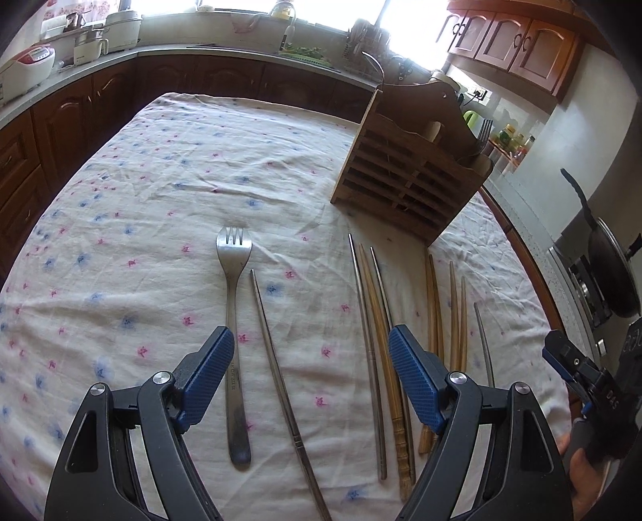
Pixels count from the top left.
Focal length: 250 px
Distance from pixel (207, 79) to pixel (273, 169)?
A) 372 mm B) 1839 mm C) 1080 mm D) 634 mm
C
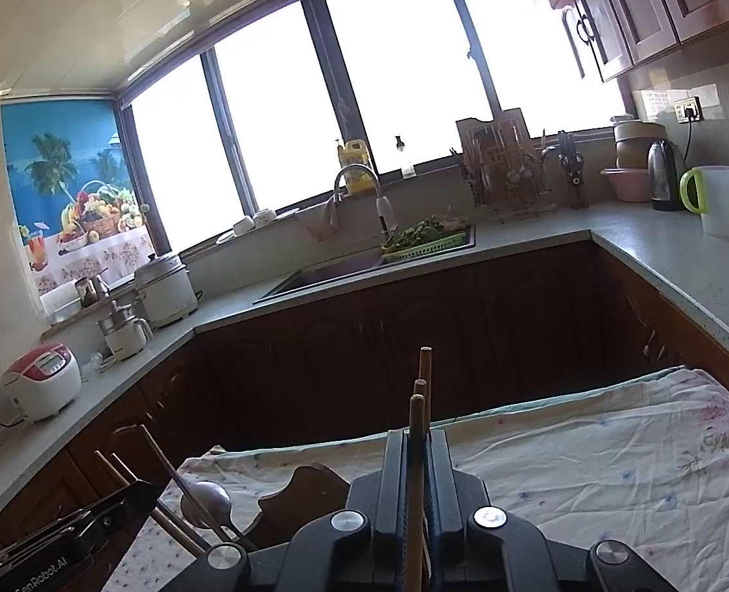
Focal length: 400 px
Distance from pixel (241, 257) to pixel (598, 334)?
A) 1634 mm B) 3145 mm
A
